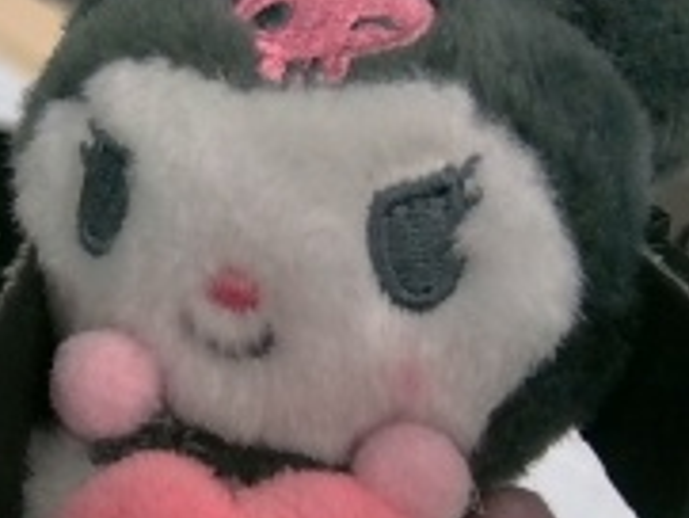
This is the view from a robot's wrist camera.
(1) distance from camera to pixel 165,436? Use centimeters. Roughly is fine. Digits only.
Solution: 9
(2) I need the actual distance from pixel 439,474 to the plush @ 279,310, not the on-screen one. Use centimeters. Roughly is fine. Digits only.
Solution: 2
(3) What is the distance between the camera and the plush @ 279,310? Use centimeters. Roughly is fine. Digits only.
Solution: 8
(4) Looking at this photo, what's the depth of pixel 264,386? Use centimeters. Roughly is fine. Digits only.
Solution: 8
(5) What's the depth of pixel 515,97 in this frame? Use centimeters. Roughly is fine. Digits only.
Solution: 8
